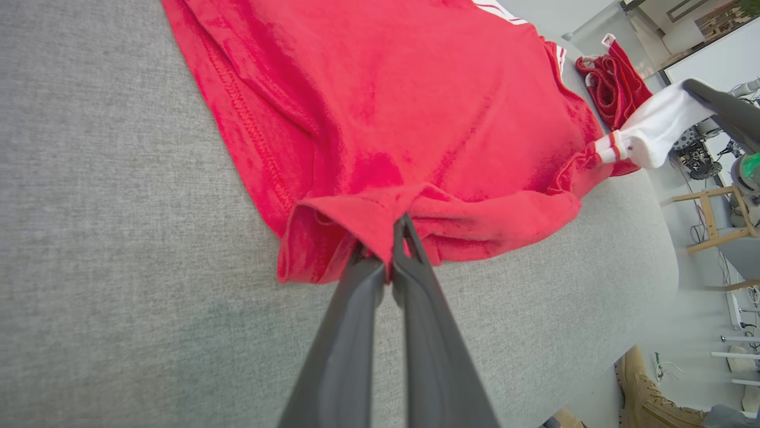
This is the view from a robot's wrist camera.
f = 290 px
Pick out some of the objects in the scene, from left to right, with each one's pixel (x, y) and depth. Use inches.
folded red cloth: [616, 90], 15.6 in
tan boot: [645, 406], 29.7 in

